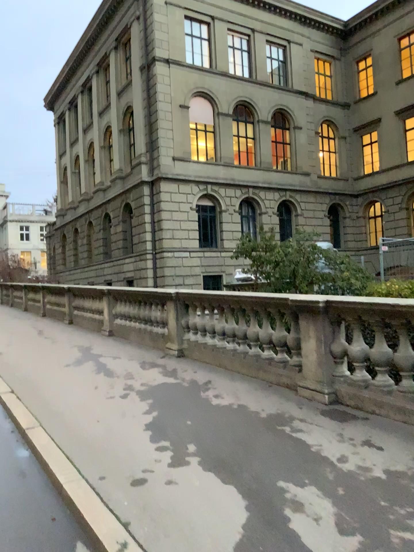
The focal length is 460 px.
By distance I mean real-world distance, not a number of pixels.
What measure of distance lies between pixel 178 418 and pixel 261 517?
177cm

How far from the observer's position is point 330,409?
171 inches

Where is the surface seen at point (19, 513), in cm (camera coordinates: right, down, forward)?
(-119, 155, 292)

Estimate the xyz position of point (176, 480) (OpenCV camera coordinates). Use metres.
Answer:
(-0.20, 1.42, 3.10)

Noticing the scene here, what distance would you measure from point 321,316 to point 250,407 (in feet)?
3.83

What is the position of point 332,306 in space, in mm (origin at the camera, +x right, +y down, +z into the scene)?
(1263, 363, 4609)

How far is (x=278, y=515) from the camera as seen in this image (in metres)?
2.63

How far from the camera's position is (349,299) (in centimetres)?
441

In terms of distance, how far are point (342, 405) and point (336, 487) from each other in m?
1.59

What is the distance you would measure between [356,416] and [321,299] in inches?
45.2

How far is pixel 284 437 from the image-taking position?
3734 millimetres

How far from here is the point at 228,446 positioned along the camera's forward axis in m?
3.62

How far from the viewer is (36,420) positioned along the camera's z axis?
4.52 m

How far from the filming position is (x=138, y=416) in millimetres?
4418

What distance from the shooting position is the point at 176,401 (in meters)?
4.82

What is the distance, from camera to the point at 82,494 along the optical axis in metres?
2.99
